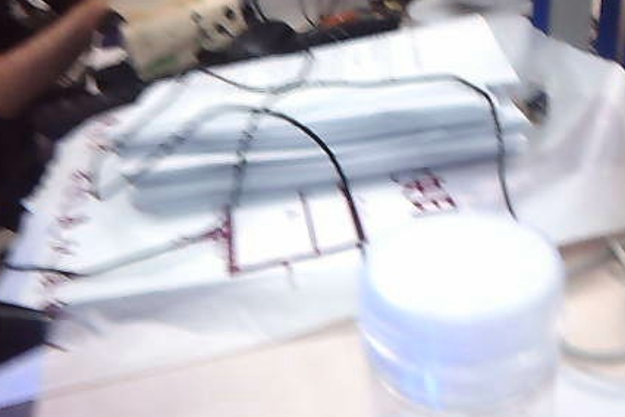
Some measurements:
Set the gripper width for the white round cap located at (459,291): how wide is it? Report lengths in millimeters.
About 37 mm.
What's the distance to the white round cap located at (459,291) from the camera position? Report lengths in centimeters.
12.0 cm, roughly.
